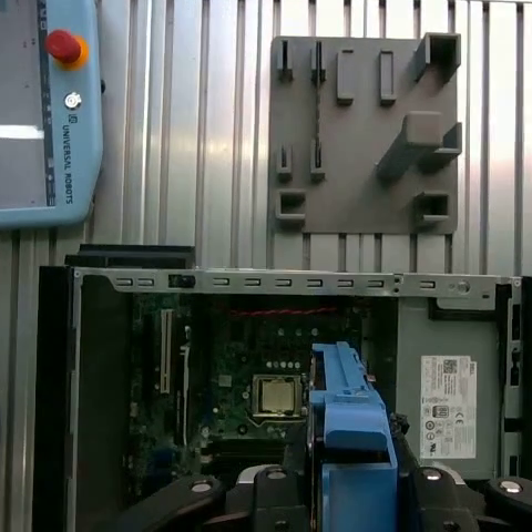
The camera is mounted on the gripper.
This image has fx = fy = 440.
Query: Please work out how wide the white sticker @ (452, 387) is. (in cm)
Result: 4.2 cm
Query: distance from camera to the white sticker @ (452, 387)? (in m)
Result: 0.330 m
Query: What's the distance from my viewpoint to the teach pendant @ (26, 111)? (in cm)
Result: 44.4 cm
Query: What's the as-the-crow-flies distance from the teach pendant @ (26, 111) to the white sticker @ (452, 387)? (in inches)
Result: 19.2 in
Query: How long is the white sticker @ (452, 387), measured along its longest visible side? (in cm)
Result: 7.8 cm
